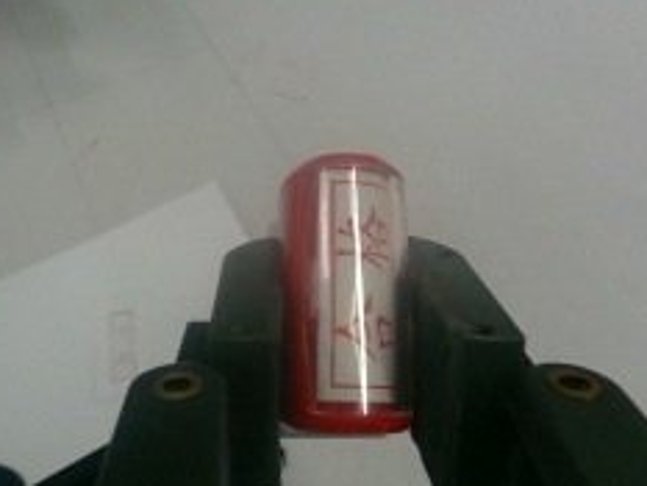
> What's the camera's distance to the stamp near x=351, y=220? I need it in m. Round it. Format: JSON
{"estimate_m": 0.10}
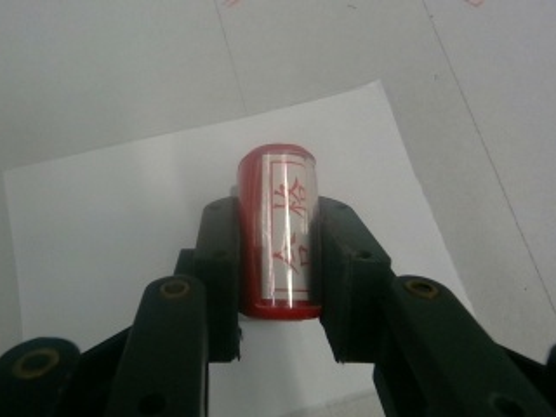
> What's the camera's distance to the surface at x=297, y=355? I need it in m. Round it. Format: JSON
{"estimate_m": 0.13}
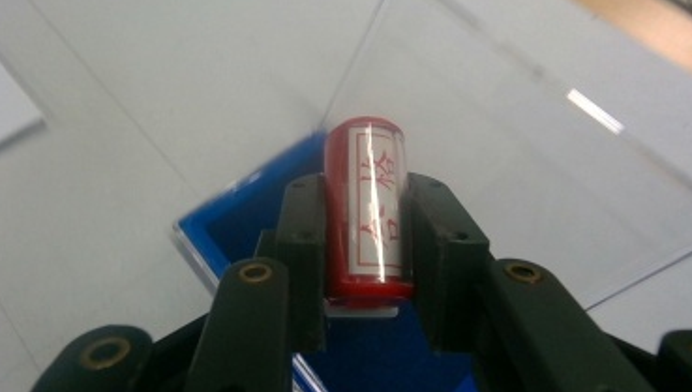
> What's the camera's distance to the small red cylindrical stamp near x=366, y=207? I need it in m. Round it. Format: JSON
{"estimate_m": 0.09}
